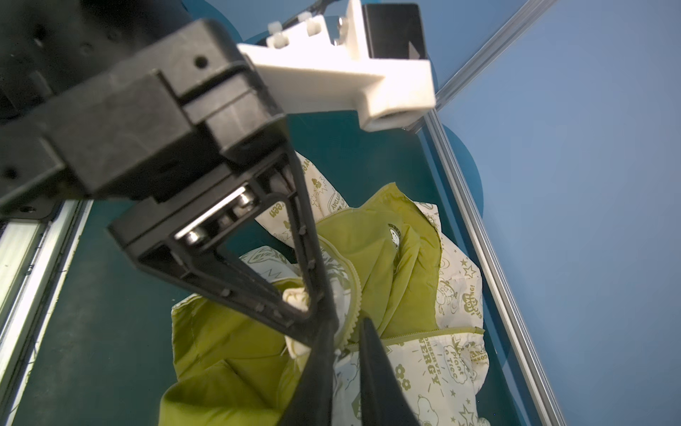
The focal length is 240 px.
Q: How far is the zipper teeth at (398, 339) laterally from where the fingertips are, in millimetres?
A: Something like 93 millimetres right.
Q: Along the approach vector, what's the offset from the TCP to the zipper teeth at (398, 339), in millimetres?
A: About 181 millimetres, forward only.
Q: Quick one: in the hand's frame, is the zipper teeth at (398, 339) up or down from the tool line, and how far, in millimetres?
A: The zipper teeth at (398, 339) is 277 millimetres down.
